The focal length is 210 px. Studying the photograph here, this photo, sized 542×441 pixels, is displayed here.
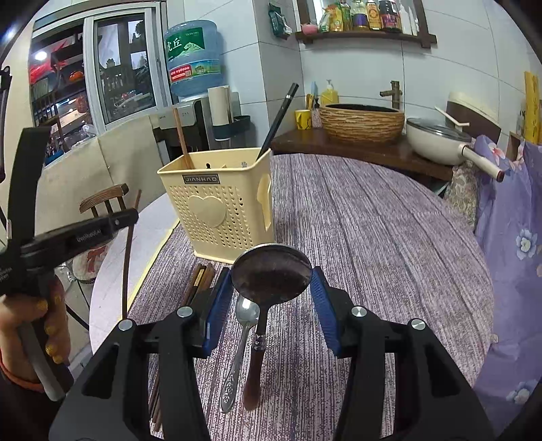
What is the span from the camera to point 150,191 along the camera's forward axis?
95.7 centimetres

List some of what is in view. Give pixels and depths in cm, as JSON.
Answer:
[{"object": "steel spoon", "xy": [247, 312], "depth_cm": 22.1}, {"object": "purple striped cloth", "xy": [372, 237], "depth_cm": 31.3}, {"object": "wood-handled metal spoon", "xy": [271, 271], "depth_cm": 11.6}, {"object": "pan", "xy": [436, 139], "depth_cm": 47.7}, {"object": "holder", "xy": [220, 210], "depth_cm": 24.4}]

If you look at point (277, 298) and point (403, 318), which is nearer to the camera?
point (277, 298)

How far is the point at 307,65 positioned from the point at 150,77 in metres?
0.88

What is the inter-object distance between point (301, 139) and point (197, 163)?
2.175ft

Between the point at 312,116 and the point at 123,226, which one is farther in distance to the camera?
the point at 312,116

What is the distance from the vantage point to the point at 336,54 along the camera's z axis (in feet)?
2.71

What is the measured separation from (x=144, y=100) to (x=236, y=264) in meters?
1.16

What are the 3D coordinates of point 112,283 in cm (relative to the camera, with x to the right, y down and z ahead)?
(-28.4, 11.5, 28.0)

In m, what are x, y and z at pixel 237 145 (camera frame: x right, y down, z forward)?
(-0.161, -0.351, 0.951)

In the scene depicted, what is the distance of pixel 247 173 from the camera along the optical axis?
20.3 cm

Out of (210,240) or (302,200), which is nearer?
(210,240)

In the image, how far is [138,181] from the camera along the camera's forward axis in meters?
0.88

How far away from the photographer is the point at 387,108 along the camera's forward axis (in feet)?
2.51

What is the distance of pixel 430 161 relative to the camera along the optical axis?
22.11 inches

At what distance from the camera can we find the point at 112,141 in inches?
27.73

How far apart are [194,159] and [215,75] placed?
74.3cm

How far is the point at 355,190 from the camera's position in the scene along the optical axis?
441mm
